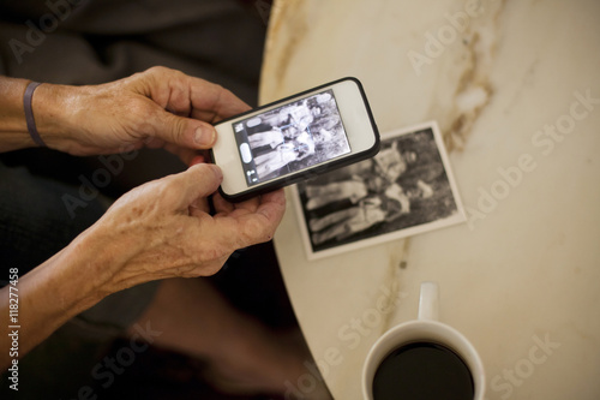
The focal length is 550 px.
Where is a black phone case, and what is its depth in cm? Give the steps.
Location: (311, 169)
Endpoints: (221, 195), (372, 113)
Size in the image = √((372 − 221)² + (195 − 113)²) = 172 px
Physical size ≈ 12.9 cm
Depth = focal length × physical size / size in the image = 550 × 12.9 / 172 = 41.2 cm
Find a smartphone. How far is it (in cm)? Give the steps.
Location: (294, 139)
Endpoints: (221, 167), (370, 111)
Size in the image = √((370 − 221)² + (167 − 111)²) = 159 px
Physical size ≈ 12.0 cm
Depth = focal length × physical size / size in the image = 550 × 12.0 / 159 = 41.5 cm
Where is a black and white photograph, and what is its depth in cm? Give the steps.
Location: (381, 195)
Endpoints: (303, 230), (449, 166)
Size in the image = √((449 − 303)² + (230 − 166)²) = 159 px
Physical size ≈ 12.6 cm
Depth = focal length × physical size / size in the image = 550 × 12.6 / 159 = 43.6 cm
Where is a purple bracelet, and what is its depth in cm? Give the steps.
Location: (31, 113)
Endpoints: (29, 83), (37, 144)
Size in the image = √((37 − 29)² + (144 − 83)²) = 62 px
Physical size ≈ 5.0 cm
Depth = focal length × physical size / size in the image = 550 × 5.0 / 62 = 44.4 cm
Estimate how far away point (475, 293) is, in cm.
41.0
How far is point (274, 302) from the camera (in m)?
0.500
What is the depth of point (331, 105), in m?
0.415
